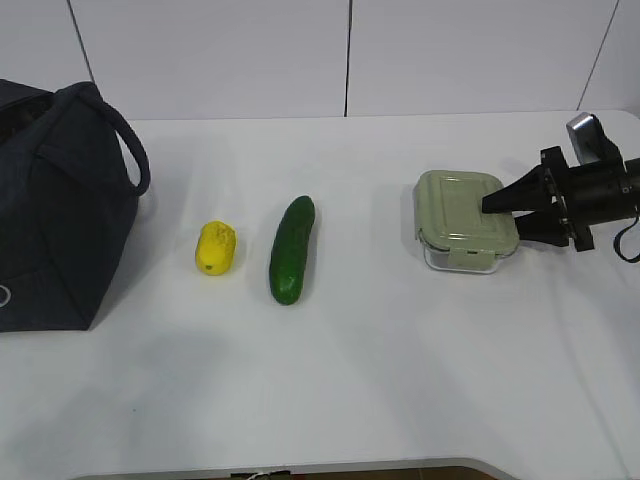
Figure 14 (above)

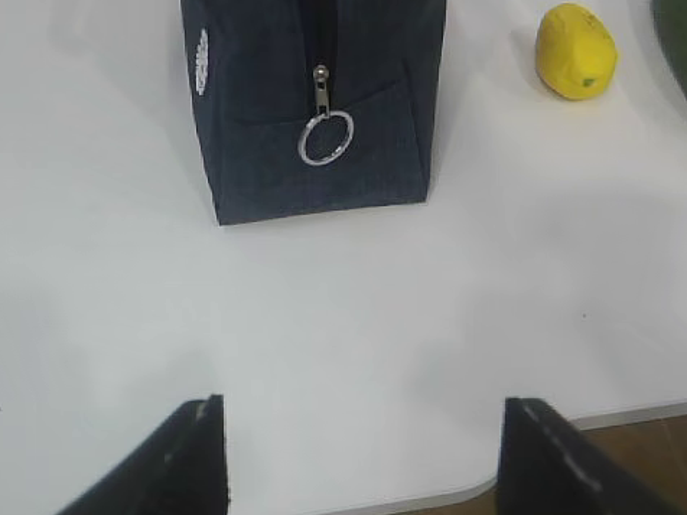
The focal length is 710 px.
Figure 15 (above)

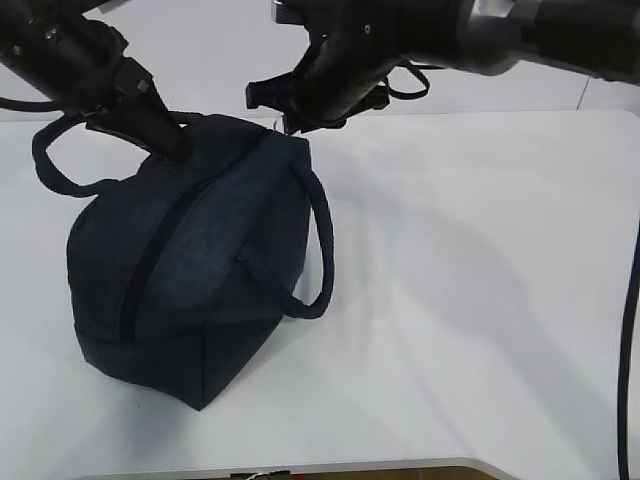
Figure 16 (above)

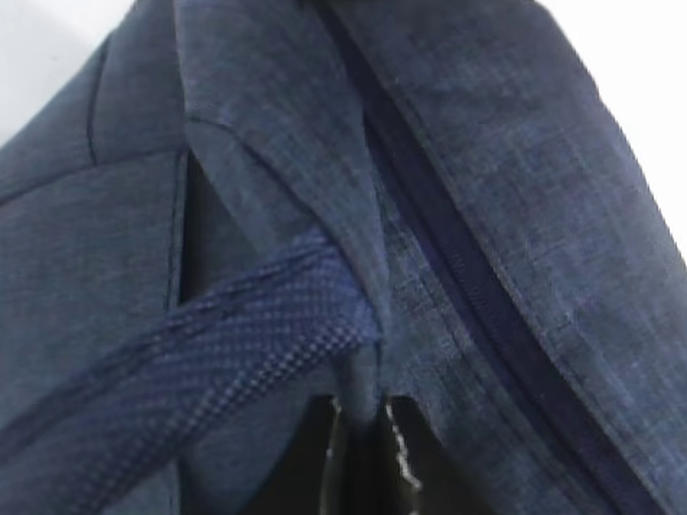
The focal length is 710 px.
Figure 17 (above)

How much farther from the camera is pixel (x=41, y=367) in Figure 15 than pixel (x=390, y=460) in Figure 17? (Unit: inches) 11.5 inches.
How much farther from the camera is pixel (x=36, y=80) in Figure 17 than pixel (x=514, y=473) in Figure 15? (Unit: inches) 8.0 inches.
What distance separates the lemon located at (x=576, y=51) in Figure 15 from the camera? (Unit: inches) Approximately 18.4 inches.
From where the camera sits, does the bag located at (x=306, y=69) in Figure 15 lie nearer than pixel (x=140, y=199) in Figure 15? Yep.
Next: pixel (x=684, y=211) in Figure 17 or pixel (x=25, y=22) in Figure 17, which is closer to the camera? Pixel (x=25, y=22) in Figure 17.
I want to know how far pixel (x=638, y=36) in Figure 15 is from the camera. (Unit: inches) Approximately 20.8 inches.
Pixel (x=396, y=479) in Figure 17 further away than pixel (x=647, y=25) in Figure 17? Nope.
